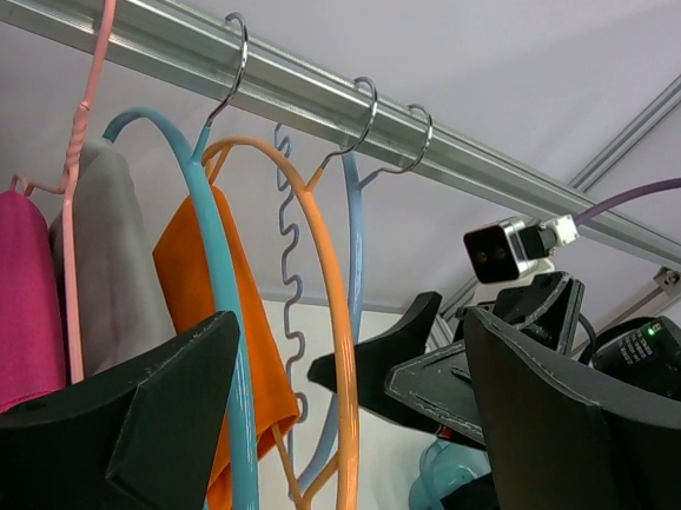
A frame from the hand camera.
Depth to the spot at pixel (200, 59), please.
0.219 metres
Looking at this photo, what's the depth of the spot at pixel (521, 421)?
0.097 metres
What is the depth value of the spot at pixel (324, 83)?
0.251 metres
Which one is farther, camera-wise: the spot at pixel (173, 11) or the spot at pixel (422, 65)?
The spot at pixel (422, 65)
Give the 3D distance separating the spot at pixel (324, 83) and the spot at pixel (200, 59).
0.066 metres
